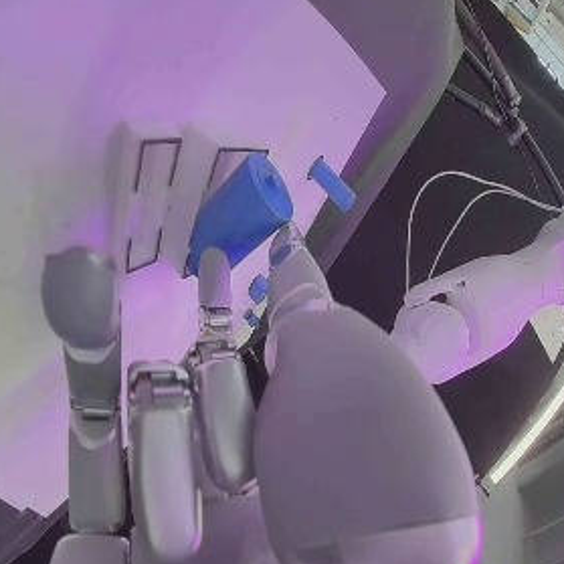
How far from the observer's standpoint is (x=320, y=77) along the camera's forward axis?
6.63 inches

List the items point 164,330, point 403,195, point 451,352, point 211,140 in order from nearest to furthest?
point 211,140, point 164,330, point 451,352, point 403,195

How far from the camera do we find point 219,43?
3.82 inches

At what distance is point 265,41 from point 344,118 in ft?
0.463

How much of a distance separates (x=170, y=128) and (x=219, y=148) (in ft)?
0.073

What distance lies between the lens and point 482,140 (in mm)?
554

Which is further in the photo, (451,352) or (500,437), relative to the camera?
(500,437)

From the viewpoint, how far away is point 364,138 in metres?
0.323

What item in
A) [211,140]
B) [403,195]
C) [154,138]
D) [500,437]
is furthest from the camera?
[500,437]

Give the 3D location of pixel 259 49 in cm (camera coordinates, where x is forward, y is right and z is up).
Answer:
(11.5, -1.0, 9.0)

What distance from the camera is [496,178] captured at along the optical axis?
21.87 inches

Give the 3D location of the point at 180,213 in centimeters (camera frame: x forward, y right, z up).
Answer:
(12.5, -4.8, 2.7)

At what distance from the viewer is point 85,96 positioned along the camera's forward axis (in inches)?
2.65

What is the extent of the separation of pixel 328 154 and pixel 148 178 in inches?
7.81

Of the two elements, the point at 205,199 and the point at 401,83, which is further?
the point at 401,83

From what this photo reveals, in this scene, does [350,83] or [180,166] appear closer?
[180,166]

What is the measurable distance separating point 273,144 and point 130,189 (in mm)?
104

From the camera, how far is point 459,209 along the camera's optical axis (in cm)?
60.9

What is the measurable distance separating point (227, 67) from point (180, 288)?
122mm

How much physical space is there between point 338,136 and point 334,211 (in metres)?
0.178

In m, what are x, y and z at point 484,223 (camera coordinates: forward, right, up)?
(0.589, 0.515, 0.136)

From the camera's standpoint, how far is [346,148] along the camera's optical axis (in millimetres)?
291

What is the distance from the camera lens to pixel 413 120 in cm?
47.9
